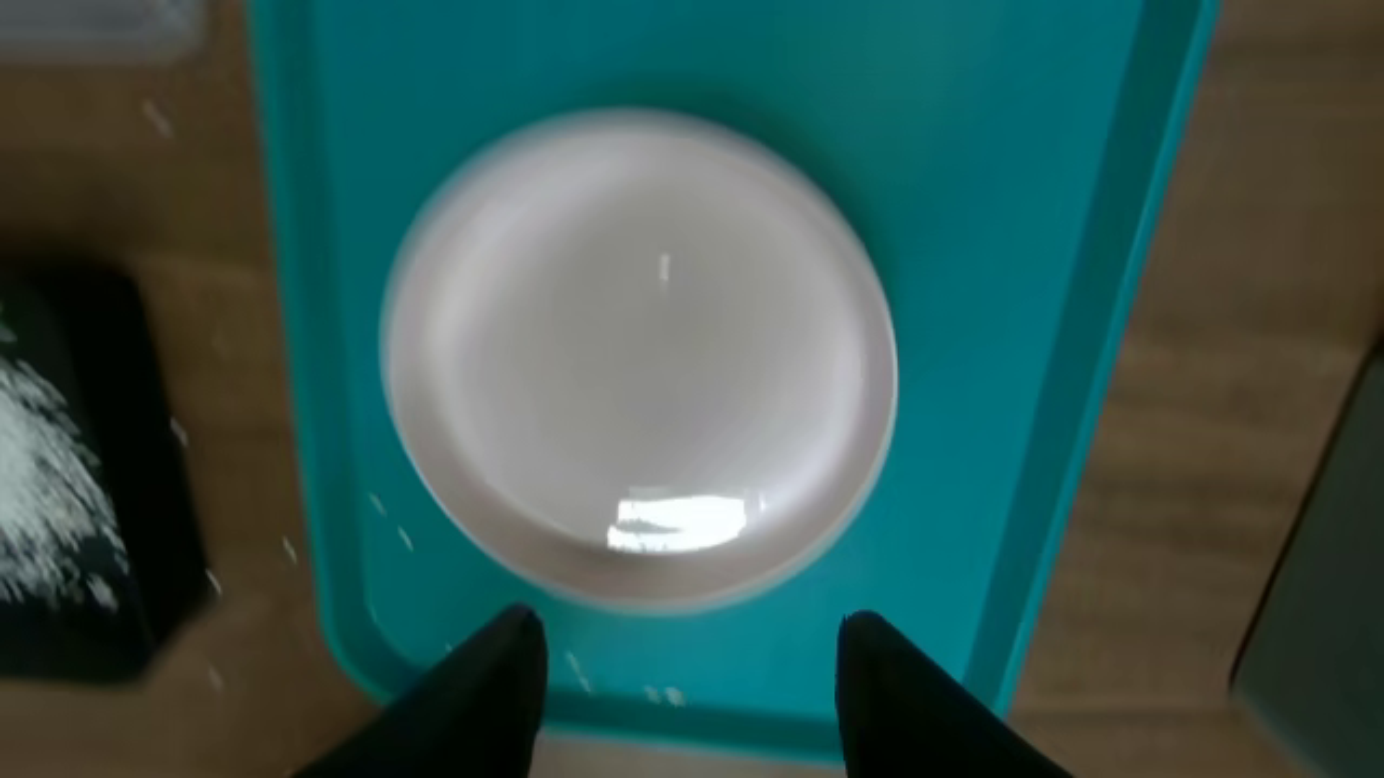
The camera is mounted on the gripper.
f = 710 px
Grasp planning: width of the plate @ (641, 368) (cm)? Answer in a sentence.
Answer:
The span of the plate @ (641, 368) from edge to edge is 19.0cm.
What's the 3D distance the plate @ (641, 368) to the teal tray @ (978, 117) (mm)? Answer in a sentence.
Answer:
As the crow flies, the plate @ (641, 368) to the teal tray @ (978, 117) is 144mm.
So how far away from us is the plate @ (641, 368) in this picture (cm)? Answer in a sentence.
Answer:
From the viewpoint of this photo, the plate @ (641, 368) is 26.3cm away.
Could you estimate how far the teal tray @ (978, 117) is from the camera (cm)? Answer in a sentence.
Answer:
The teal tray @ (978, 117) has a depth from the camera of 23.2cm.
